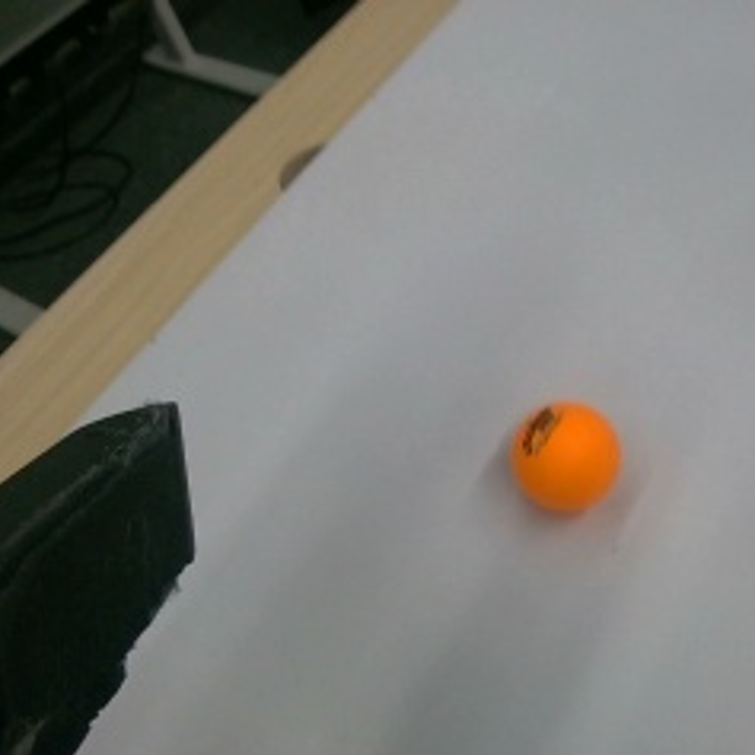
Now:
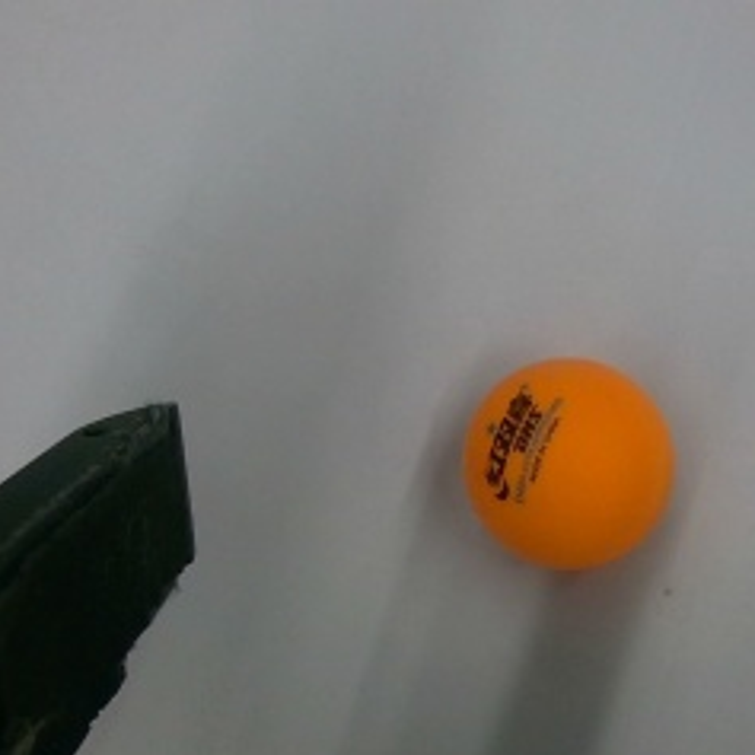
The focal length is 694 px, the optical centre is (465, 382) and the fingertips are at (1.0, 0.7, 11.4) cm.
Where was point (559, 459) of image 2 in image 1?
[558, 438]
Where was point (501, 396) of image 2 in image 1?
[536, 411]
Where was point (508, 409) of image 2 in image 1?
[538, 414]
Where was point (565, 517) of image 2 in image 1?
[556, 467]
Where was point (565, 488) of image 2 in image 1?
[560, 452]
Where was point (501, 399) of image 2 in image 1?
[536, 412]
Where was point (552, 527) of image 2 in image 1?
[550, 472]
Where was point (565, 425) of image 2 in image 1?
[563, 424]
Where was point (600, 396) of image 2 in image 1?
[585, 415]
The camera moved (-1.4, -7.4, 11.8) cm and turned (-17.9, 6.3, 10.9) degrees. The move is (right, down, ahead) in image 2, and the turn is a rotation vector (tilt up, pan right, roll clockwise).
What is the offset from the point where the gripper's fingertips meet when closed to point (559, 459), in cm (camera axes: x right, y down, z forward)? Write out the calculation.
Match in image 1: (558, 438)
Lens distortion: small
With the camera's turn undone = (558, 438) rotated by (17.9, -6.3, -10.9) degrees = (470, 208)
Shift in y = 208 - 459 = -251 px
Pixels from centre = 208 - 382 = -174 px
Depth = (focal length * move down - pixels from centre * move ahead) / shift = (694 * (-7.4) - (-174) * 11.8) / (-251) = (-5135.6 - (-2053.2)) / (-251) = -3082.4 / (-251) = 12.3 cm
Right of the camera = (x - centre x) * depth / focal length = (559 - 465) * 12.3 / 694 = 1.7 cm
Down from the camera = (y - centre y) * depth / focal length = (459 - 382) * 12.3 / 694 = 1.4 cm
From the fingertips = (right, down, depth) - fingertips = (1.7, 1.4, 12.3) - (1.0, 0.7, 11.4) = (0.7, 0.7, 0.9) cm
Between the fingers? maybe
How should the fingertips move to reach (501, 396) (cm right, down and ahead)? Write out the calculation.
Match in image 1: (536, 411)
Lens distortion: small
With the camera's turn undone = (536, 411) rotated by (17.9, -6.3, -10.9) degrees = (444, 184)
Shift in y = 184 - 396 = -212 px
Pixels from centre = 184 - 382 = -198 px
Depth = (focal length * move down - pixels from centre * move ahead) / shift = (694 * (-7.4) - (-198) * 11.8) / (-212) = (-5135.6 - (-2336.4)) / (-212) = -2799.2 / (-212) = 13.2 cm
Right of the camera = (x - centre x) * depth / focal length = (501 - 465) * 13.2 / 694 = 0.7 cm
Down from the camera = (y - centre y) * depth / focal length = (396 - 382) * 13.2 / 694 = 0.3 cm
From the fingertips = (right, down, depth) - fingertips = (0.7, 0.3, 13.2) - (1.0, 0.7, 11.4) = (-0.3, -0.4, 1.8) cm
Between the fingers? no
